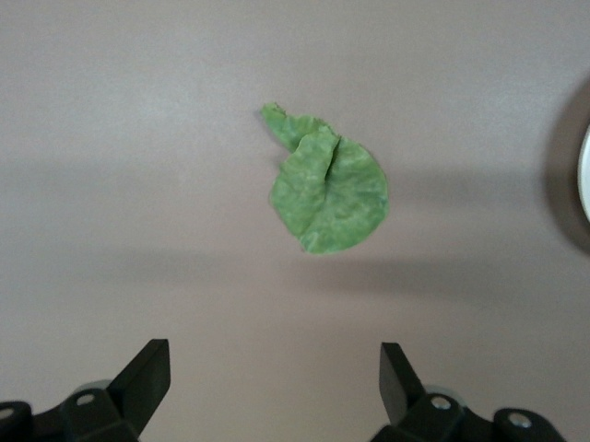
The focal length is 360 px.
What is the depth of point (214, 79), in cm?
31.4
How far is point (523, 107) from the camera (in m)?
0.302
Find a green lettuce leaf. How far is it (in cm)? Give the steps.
Position in the image: (328, 193)
Opposite edges: (321, 120), (334, 251)
Size in the image = sqrt((334 - 321)**2 + (251 - 120)**2) = 132 px
True size ~ 12.1 cm
Distance from the camera = focal length * true size / size in the image = 360 * 12.1 / 132 = 33.0 cm
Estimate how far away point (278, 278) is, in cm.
35.2
